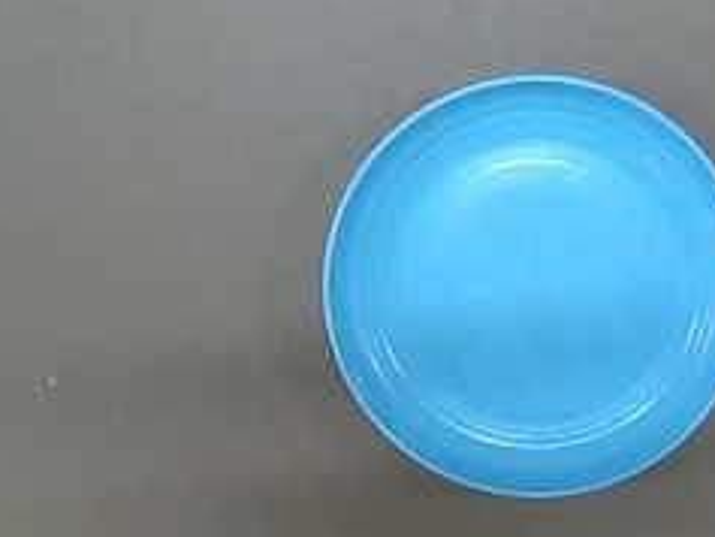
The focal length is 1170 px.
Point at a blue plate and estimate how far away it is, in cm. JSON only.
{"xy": [538, 245], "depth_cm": 55.9}
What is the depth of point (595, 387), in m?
0.564
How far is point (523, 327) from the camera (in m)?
0.563
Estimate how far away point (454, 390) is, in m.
0.565
